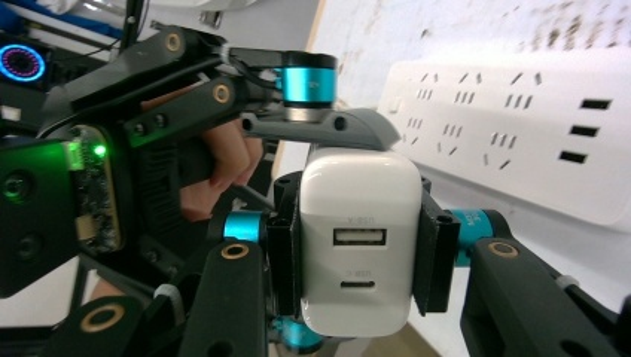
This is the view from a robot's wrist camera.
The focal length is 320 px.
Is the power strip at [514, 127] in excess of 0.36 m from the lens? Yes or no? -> No.
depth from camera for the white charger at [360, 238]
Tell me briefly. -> Approximately 0.091 m.
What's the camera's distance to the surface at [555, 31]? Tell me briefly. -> Roughly 0.214 m from the viewpoint.
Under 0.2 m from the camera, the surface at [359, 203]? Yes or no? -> Yes.
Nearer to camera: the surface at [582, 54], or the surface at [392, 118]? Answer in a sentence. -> The surface at [582, 54] is the nearer one.
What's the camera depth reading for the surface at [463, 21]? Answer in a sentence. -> The depth is 0.285 m.
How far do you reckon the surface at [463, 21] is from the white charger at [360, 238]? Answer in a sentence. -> I'd say 0.276 m.
